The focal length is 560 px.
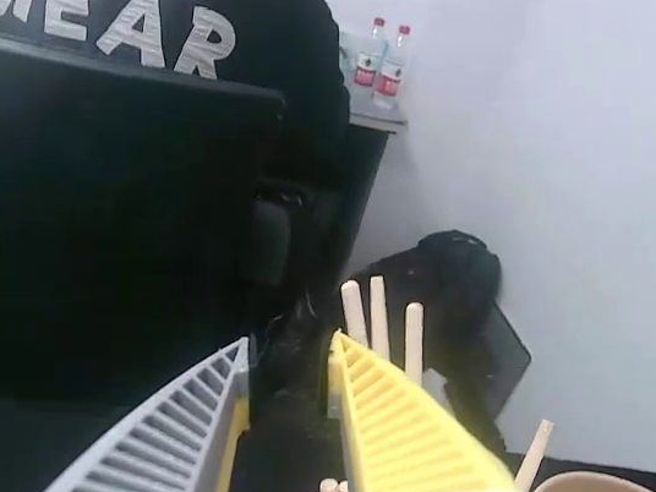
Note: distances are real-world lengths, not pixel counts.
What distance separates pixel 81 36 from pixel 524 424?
921 millimetres

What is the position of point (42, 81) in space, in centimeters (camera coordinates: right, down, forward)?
(-22.7, -13.1, 44.2)

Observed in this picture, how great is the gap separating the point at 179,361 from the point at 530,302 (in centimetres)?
65.8

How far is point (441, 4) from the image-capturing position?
4.560ft

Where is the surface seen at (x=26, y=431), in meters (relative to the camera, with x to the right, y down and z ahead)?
(-0.202, 0.124, 0.367)

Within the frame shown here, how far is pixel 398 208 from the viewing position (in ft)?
4.92

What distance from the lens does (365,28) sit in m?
1.33

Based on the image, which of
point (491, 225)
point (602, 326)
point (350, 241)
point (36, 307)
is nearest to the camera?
point (36, 307)

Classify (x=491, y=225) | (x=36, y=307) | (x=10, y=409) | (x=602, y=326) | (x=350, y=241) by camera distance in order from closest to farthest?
1. (x=10, y=409)
2. (x=36, y=307)
3. (x=602, y=326)
4. (x=491, y=225)
5. (x=350, y=241)

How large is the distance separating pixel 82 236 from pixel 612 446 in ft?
2.55

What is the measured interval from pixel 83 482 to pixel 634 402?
876 millimetres

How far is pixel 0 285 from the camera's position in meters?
0.56

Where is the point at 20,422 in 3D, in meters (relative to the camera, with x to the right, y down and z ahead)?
(-0.208, 0.119, 0.370)

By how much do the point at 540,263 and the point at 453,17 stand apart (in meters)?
0.67

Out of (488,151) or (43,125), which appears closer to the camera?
(43,125)

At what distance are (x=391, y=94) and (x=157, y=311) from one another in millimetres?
1000

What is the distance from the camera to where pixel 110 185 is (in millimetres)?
511

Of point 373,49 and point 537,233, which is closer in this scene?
point 537,233

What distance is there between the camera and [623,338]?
825 mm

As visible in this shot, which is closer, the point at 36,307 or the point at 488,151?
the point at 36,307

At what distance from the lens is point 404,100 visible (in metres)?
1.51

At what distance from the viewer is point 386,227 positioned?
5.092ft

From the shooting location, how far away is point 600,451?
845 millimetres
